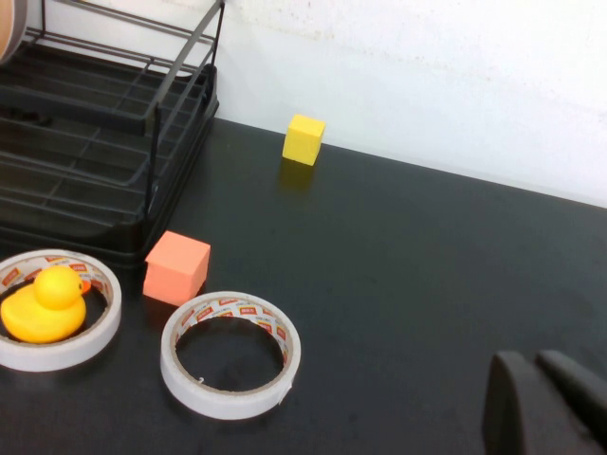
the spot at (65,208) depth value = 46.6 centimeters
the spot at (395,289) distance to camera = 50.6 centimeters
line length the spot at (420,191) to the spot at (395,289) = 16.6 centimeters
